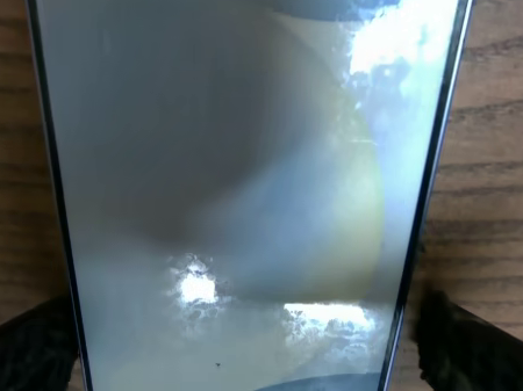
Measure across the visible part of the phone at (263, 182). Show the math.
Physical span ~ 7.4 cm
Edge pixels: (55, 182), (432, 182)
Span in the image = 432 - 55 = 377 px
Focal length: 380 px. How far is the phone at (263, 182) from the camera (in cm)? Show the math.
Depth = focal length * physical span / span in the image = 380 * 7.4 / 377 = 7.5 cm
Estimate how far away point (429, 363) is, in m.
0.096
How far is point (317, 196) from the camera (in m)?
0.074
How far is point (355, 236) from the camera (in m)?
0.077
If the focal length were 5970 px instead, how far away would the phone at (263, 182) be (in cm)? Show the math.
Depth = focal length * physical span / span in the image = 5970 * 7.4 / 377 = 117.2 cm
